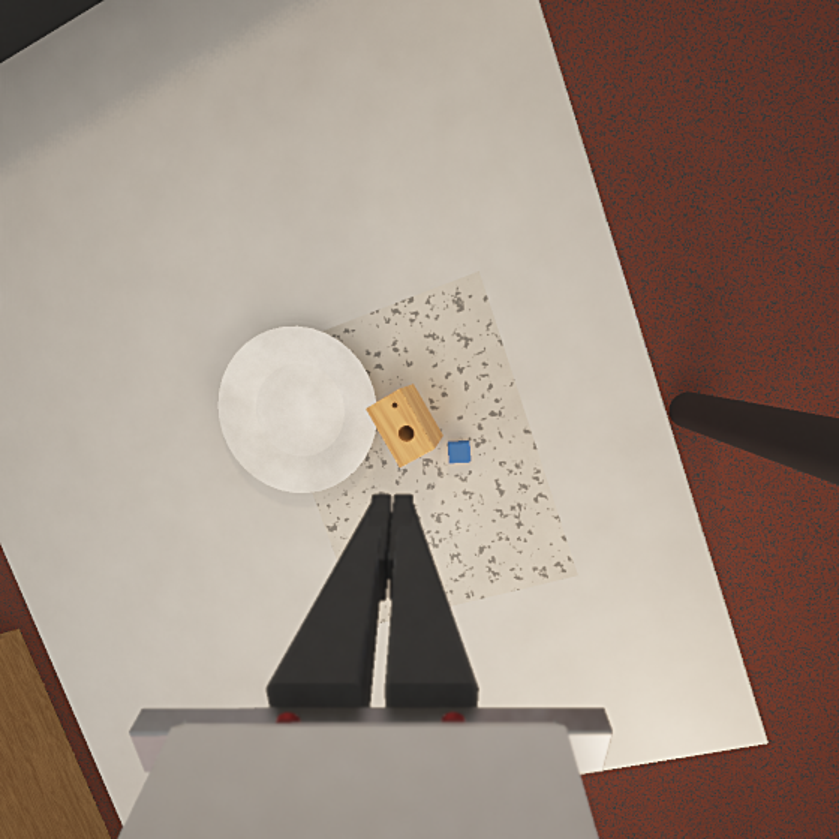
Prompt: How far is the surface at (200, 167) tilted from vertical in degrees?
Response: 90

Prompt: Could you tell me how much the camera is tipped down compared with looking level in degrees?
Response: 78

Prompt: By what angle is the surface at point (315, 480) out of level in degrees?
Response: 12

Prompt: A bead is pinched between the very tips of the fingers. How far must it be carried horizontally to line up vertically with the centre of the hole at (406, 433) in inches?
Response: 1.8

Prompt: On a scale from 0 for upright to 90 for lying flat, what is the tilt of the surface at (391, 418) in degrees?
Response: 89

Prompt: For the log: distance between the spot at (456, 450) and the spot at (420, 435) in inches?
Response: 2.9

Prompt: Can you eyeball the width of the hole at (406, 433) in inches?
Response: 0.6

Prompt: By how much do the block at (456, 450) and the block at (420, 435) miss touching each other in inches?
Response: 0.3

